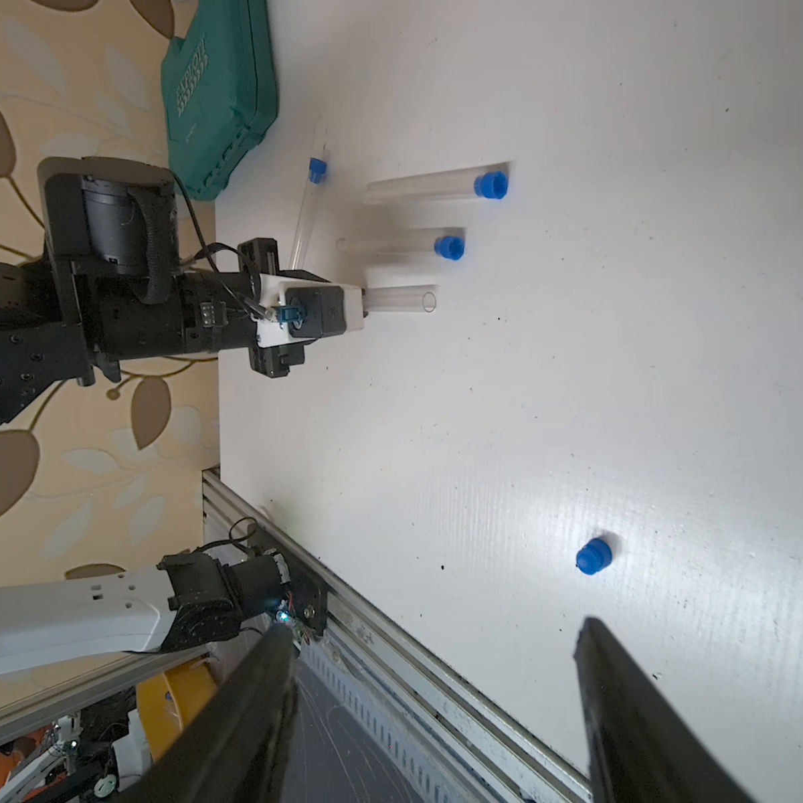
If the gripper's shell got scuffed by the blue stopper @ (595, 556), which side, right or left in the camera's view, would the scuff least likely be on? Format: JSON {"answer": "left"}
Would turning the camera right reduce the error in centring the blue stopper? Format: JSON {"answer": "yes"}
